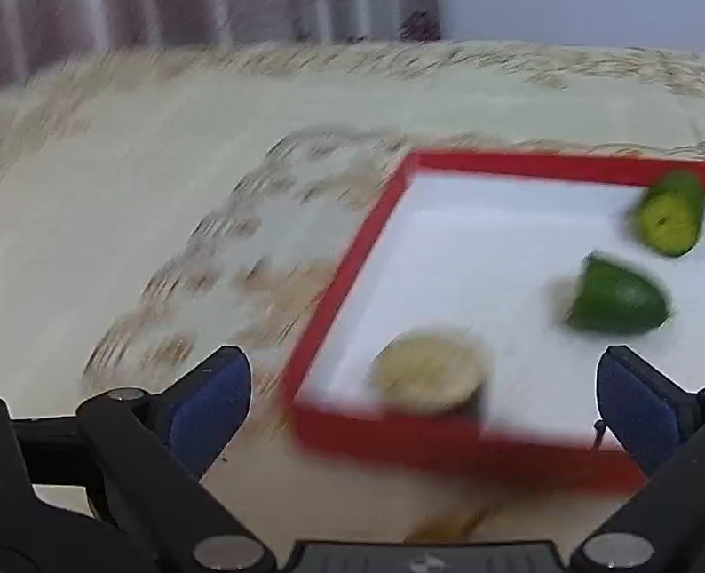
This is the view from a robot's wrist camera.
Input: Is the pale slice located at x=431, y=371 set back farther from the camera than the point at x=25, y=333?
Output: no
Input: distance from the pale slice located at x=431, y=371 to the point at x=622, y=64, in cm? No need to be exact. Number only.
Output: 46
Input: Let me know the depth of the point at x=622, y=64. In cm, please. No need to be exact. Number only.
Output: 54
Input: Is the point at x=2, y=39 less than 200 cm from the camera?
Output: yes
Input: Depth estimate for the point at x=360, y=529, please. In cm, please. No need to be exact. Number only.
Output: 21
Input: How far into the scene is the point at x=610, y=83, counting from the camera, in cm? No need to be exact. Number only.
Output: 50
